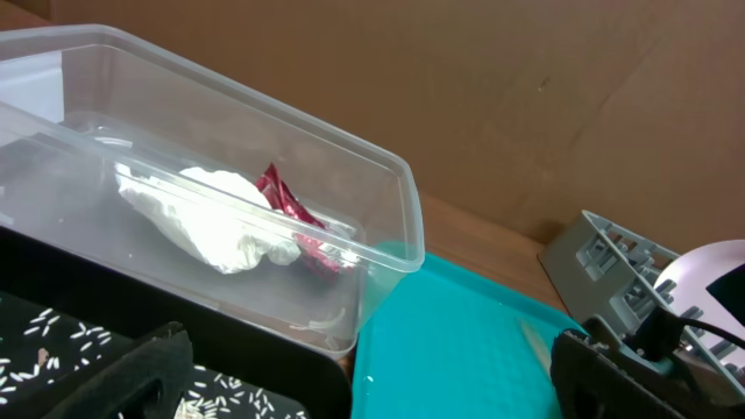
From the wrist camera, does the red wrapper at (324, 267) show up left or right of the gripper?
left

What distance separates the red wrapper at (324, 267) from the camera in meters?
0.252

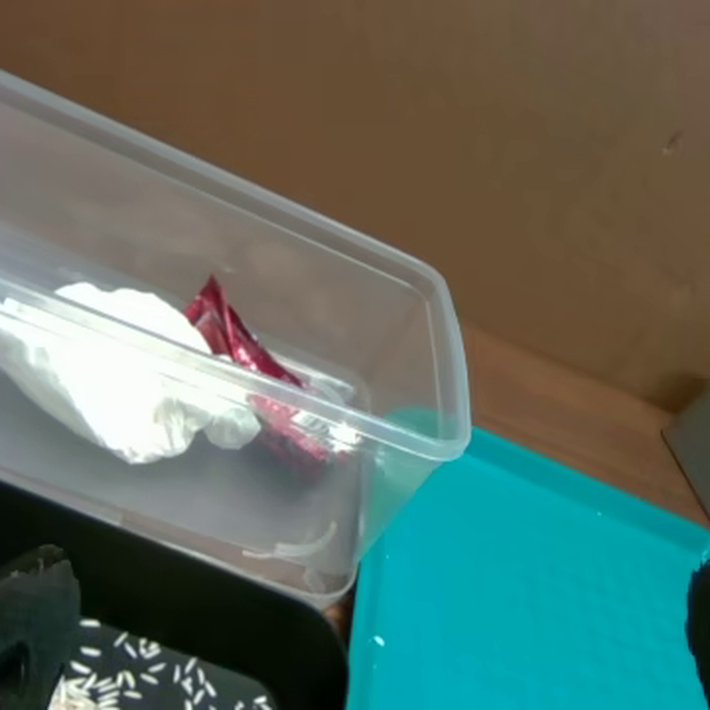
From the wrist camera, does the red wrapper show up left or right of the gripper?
left

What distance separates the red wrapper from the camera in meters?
0.249

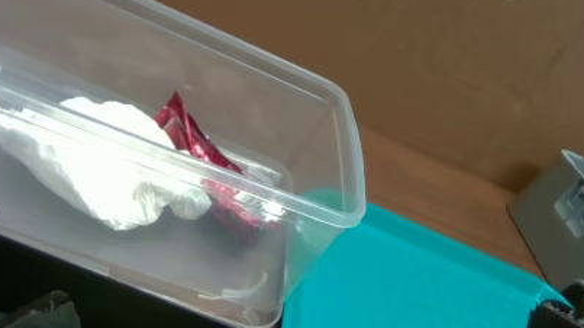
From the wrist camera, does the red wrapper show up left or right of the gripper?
left

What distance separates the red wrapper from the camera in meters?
0.247

